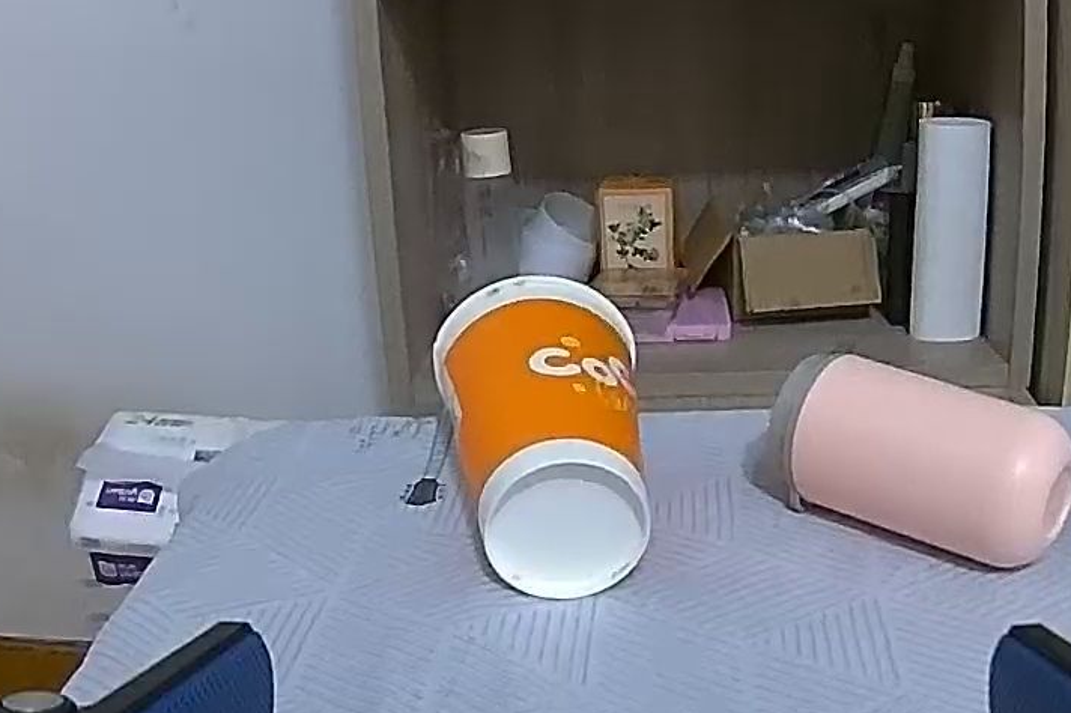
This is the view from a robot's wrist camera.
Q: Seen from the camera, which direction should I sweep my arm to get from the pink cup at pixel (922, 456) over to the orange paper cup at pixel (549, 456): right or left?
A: left
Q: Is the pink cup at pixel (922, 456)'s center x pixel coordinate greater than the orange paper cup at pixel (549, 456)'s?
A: yes
